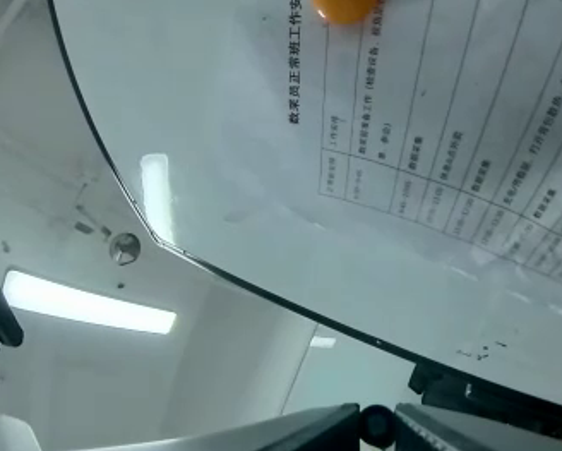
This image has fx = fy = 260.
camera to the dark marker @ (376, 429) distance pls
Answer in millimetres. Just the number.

82

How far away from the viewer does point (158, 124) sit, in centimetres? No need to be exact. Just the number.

24

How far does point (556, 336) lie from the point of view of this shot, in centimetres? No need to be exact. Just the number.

9

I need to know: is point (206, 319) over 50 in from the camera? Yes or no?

yes

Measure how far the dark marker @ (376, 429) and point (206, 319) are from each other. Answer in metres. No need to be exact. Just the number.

3.13

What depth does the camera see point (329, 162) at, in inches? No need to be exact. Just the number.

6

